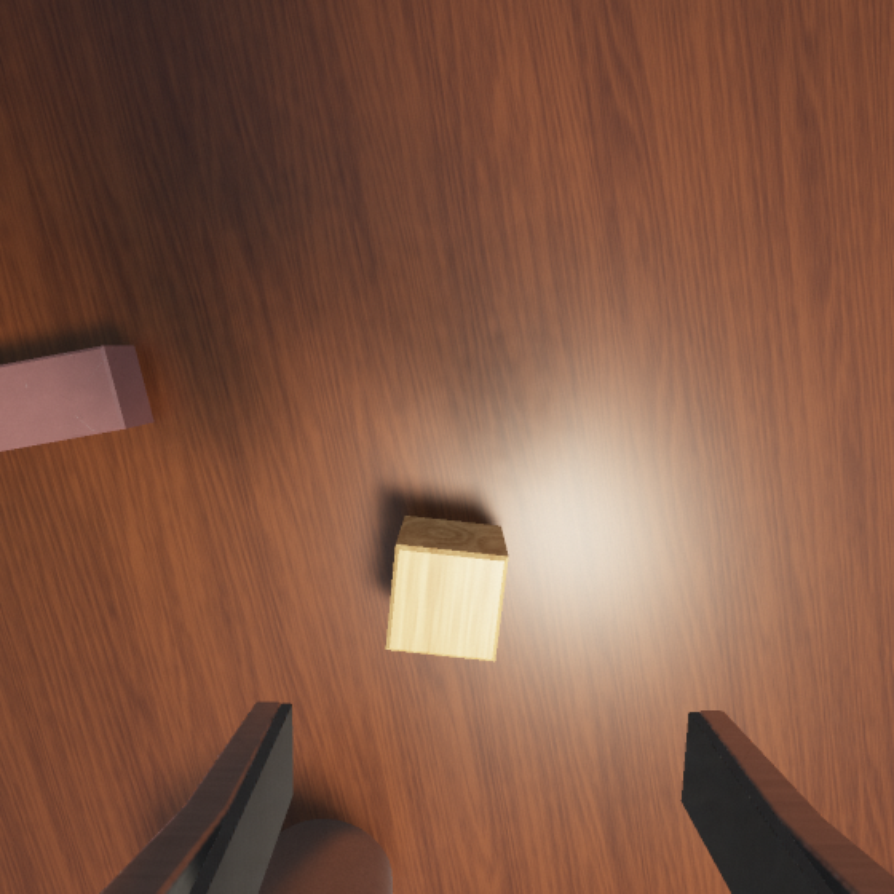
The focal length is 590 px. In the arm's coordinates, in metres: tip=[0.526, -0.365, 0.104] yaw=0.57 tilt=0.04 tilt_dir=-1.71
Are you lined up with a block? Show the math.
Block: pixel (447, 588)
Spot straight below the gripper: (476, 579)
Gap right in the image ≈ -0.009 m
Gap up in the image ≈ -0.004 m
Image right, in the arm's axes = (cos(yaw), sin(yaw)) = (cos(0.57), sin(0.57)) = (0.842, 0.540)
Image up, in the arm's axes = (-sin(yaw), cos(yaw)) = (-0.540, 0.842)
Move = gap right × image right + gap up × image up = -0.009 × (0.842, 0.540) + (-0.004) × (-0.540, 0.842) = (-0.005, -0.008) m
Goal = tip + move = (0.526, -0.365) + (-0.005, -0.008) = (0.521, -0.373) m
Distance to move = √((-0.005)² + (-0.008)²) = 0.009 m
Lined up (within 0.02 m)? 0.009 < 0.02, so yes
